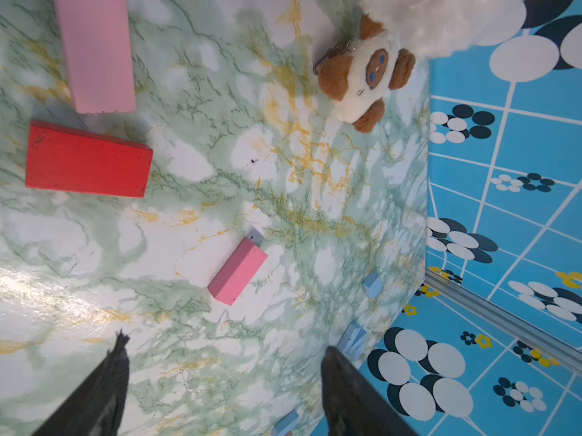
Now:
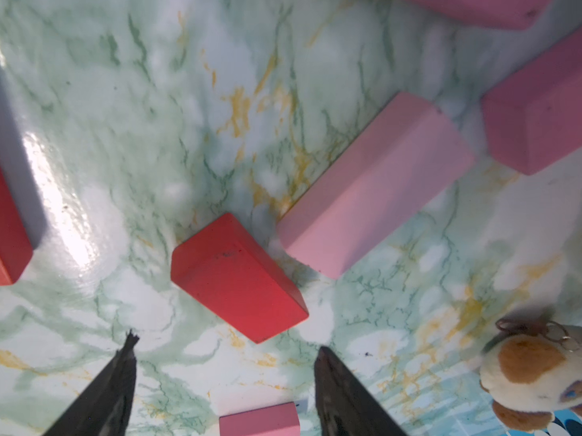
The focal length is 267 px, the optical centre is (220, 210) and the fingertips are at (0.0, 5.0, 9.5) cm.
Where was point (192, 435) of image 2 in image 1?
[205, 317]
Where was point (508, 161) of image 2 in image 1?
out of view
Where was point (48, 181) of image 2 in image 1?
out of view
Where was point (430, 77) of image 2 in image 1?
out of view
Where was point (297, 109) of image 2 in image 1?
out of view
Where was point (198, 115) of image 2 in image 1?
out of view
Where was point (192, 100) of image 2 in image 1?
out of view
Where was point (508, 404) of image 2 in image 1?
[354, 117]
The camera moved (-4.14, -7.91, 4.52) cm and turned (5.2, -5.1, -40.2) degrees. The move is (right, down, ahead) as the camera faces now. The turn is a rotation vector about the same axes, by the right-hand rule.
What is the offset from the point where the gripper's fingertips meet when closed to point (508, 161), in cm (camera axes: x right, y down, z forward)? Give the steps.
In image 1: out of view, so can't triangulate
Depth by eye ≈ 9.4 cm
Right of the camera = (x - centre x) × depth / focal length = (508 - 220) × 9.4 / 267 = 10.1 cm
Down from the camera = (y - centre y) × depth / focal length = (161 - 210) × 9.4 / 267 = -1.7 cm
From the fingertips = (right, down, depth) - fingertips = (10.1, -1.7, 9.4) - (0.0, 5.0, 9.5) = (10.1, -6.7, -0.1) cm
Is that point where the fingertips would close? no
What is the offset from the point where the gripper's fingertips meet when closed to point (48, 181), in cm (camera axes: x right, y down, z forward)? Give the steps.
In image 1: out of view, so can't triangulate
Depth by eye ≈ 8.6 cm
Right of the camera = (x - centre x) × depth / focal length = (48 - 220) × 8.6 / 267 = -5.5 cm
Down from the camera = (y - centre y) × depth / focal length = (181 - 210) × 8.6 / 267 = -0.9 cm
From the fingertips = (right, down, depth) - fingertips = (-5.5, -0.9, 8.6) - (0.0, 5.0, 9.5) = (-5.5, -5.9, -0.9) cm
Is that point where the fingertips would close? no
